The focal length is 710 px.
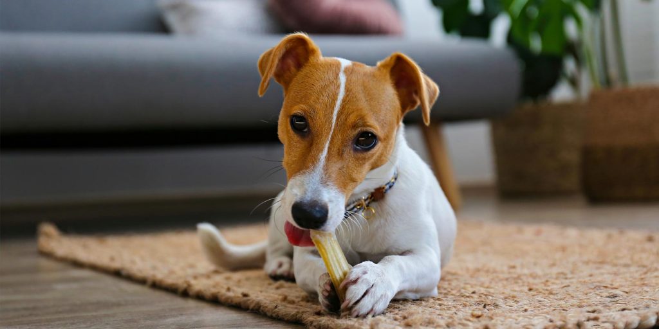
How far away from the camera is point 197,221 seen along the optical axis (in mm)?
2826

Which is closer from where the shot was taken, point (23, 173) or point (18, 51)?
point (18, 51)

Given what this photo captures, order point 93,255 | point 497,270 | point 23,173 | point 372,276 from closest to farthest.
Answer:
point 372,276, point 497,270, point 93,255, point 23,173

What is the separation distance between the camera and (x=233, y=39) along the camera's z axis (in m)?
2.43

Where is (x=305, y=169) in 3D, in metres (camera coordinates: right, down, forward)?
(-0.03, 0.01, 1.02)

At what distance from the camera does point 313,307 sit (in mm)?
1073

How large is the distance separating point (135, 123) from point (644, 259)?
154 centimetres

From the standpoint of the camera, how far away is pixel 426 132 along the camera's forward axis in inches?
111

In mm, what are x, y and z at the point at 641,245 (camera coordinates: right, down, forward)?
(737, 192, 1666)

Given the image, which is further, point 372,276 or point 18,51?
point 18,51

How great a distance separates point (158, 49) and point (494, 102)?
1.32m

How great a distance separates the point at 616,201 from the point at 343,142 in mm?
2165

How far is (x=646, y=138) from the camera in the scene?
280 centimetres

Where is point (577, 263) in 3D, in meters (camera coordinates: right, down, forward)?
(0.52, 0.21, 1.48)

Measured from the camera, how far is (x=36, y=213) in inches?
132

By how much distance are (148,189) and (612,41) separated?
246 centimetres

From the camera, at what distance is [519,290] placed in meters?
1.19

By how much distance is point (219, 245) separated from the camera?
4.79 feet

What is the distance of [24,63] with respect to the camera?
82.0 inches

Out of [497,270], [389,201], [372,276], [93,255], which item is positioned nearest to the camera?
[372,276]

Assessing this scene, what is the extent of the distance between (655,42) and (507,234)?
6.72 ft

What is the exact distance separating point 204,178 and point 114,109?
1697mm

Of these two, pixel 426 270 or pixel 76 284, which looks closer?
pixel 426 270
